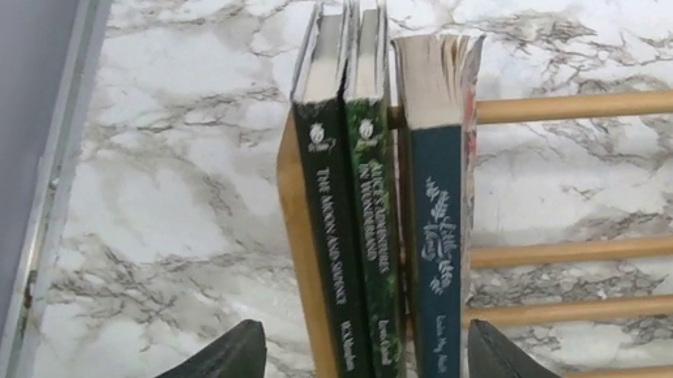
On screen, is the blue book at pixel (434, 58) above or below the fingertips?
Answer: Above.
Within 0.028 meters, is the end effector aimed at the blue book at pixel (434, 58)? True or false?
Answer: False.
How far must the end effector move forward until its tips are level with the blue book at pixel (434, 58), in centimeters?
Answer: 18.3
